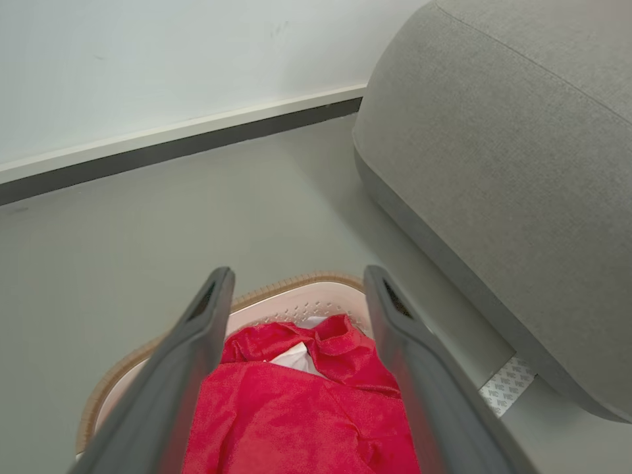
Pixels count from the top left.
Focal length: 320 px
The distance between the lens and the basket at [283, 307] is 13.0in.
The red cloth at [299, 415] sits 11.2in from the camera.
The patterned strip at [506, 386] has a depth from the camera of 17.7in.
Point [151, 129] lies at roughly 20.6in from the camera.
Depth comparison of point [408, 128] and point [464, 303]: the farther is point [464, 303].
